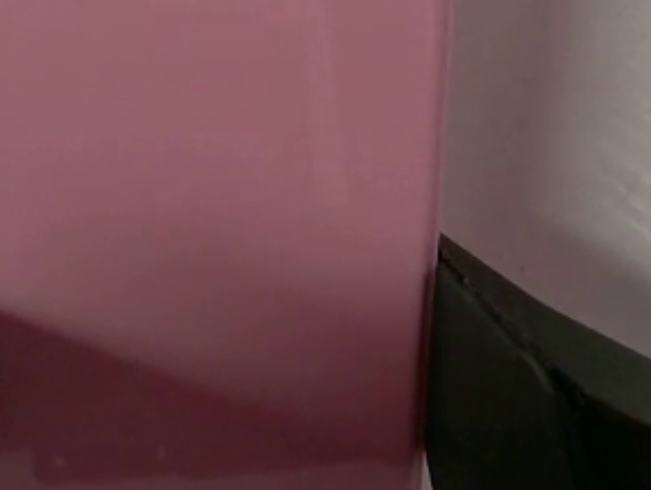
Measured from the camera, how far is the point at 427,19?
0.348 ft

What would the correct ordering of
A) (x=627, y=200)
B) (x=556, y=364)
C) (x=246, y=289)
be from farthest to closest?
(x=627, y=200) → (x=246, y=289) → (x=556, y=364)

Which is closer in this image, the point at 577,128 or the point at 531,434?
the point at 531,434

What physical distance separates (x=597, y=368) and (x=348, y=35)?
46 mm

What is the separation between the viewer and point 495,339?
0.106 meters

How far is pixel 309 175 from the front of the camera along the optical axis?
0.362 ft

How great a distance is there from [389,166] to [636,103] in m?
0.082

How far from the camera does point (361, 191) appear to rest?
0.113m

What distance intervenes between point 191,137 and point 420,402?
1.99 inches

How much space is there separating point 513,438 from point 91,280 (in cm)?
5.3

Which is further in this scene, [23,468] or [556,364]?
[23,468]

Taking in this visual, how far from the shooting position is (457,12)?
0.189 meters

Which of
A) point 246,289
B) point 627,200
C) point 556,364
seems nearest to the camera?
point 556,364

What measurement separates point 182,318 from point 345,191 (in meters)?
0.026

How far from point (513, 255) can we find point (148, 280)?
10.2 cm

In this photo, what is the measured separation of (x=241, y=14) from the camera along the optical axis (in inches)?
3.99

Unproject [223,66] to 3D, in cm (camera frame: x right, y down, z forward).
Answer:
(-1.2, -2.1, 10.3)

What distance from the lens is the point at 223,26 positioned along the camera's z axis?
10.1 cm

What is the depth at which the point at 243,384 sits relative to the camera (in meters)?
0.120

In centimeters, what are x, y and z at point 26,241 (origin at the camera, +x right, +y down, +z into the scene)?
(-3.7, 0.0, 10.7)

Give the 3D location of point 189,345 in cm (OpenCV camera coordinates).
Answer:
(-1.8, 1.3, 11.6)

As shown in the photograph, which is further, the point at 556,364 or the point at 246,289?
the point at 246,289

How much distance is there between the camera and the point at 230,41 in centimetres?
10.2
